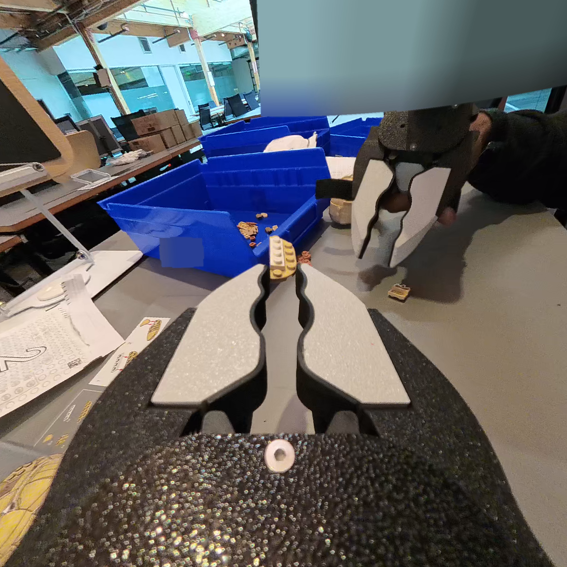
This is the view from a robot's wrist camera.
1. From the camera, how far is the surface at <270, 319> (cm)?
26.0 centimetres
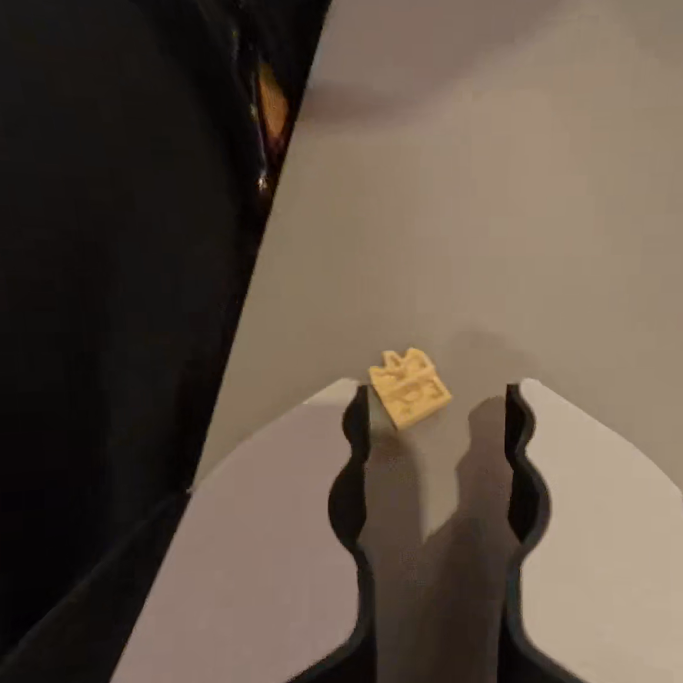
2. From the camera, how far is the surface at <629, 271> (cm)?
17.1 centimetres
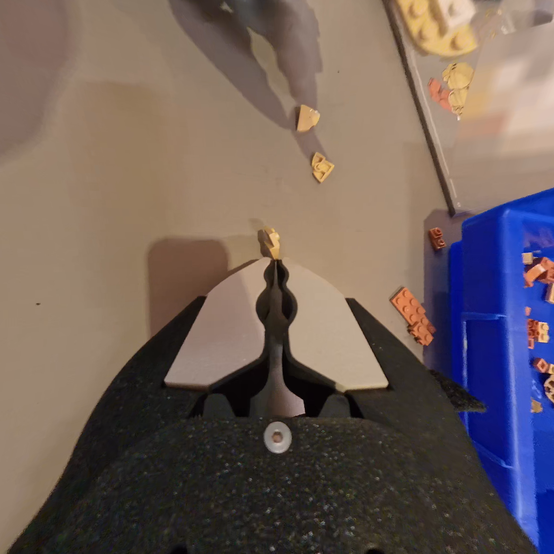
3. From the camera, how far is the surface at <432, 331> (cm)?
17.1 centimetres
